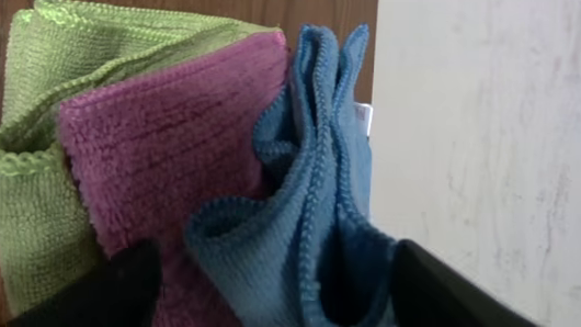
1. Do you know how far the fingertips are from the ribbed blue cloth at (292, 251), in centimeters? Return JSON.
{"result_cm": 0.7}
